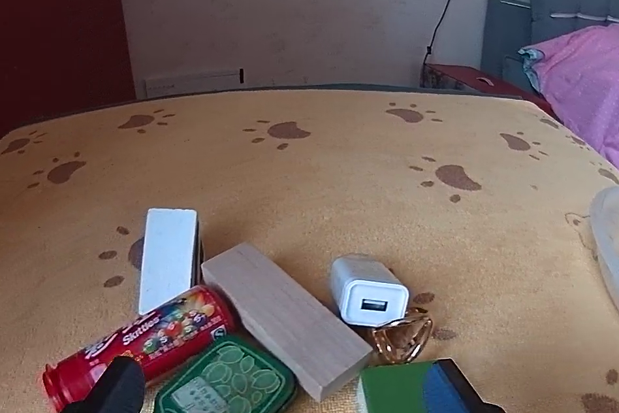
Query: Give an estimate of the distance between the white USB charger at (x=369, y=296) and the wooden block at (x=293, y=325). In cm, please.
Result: 3.6 cm
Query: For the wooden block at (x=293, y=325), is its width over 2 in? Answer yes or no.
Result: No
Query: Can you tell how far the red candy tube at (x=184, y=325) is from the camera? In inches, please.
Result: 6.6 in
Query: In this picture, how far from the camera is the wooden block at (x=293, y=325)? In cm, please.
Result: 17.0 cm
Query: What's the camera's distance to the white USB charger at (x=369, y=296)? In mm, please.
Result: 175 mm
